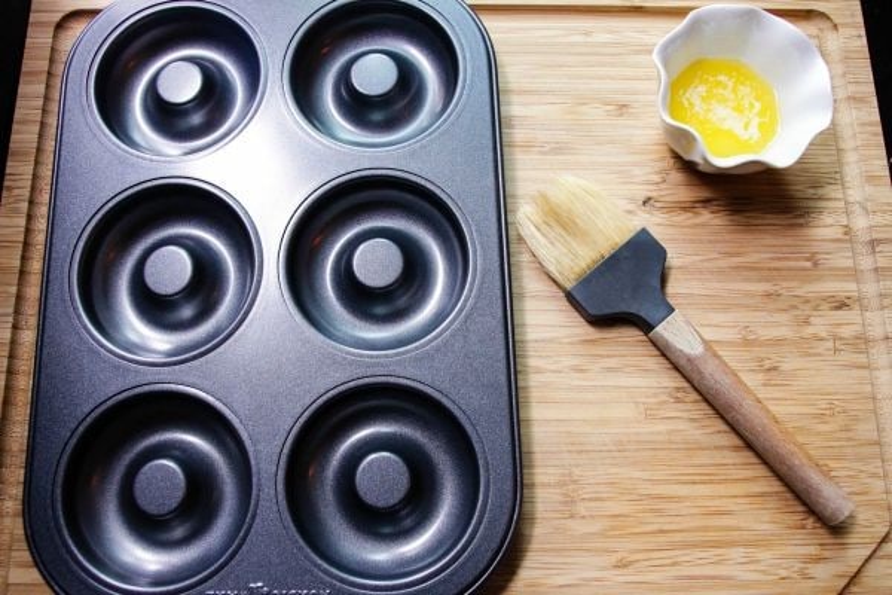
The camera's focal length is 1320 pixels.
required jaw opening for the pan cavity at (382, 484):
91 millimetres
the wooden brush handle at (751, 418) measured width:
16 millimetres
the wooden brush handle at (751, 418) tip-to-tip length:
118 millimetres
the melted butter at (726, 106) grasp width:
54 millimetres
